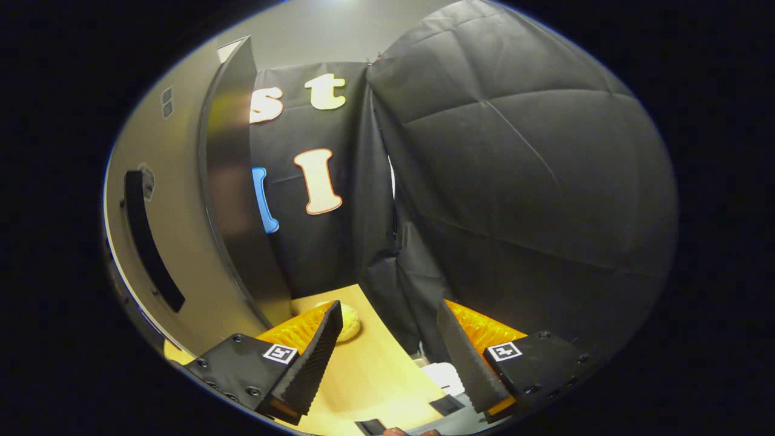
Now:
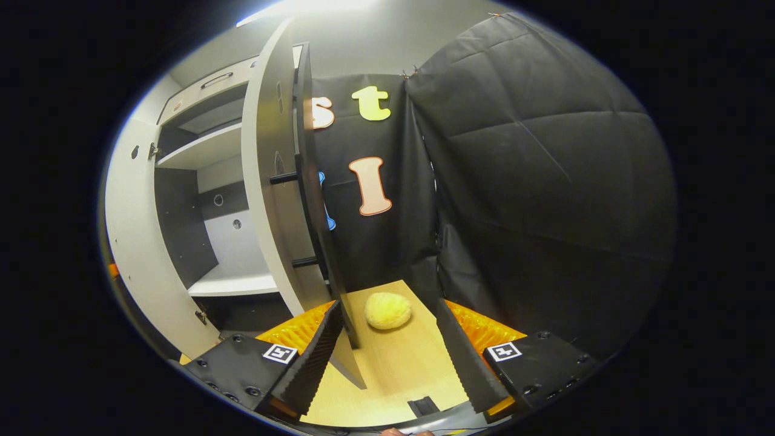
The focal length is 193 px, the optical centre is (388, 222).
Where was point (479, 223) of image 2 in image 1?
[438, 224]
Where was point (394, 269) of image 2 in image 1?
[349, 272]
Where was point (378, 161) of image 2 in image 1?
[326, 153]
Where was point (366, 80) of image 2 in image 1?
[323, 68]
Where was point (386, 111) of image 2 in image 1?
[340, 99]
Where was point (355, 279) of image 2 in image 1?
[303, 284]
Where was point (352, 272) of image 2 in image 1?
[300, 277]
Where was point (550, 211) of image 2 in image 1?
[525, 212]
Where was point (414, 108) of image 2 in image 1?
[373, 95]
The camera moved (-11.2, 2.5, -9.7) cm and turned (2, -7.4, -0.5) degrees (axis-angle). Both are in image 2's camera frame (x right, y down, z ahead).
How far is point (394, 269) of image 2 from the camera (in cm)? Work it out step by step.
In image 1: (349, 272)
Lens distortion: too large to triangulate
Depth ≈ 105.9 cm
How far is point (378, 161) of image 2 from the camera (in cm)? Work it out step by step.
In image 1: (326, 153)
Lens distortion: too large to triangulate
Depth ≈ 92.0 cm
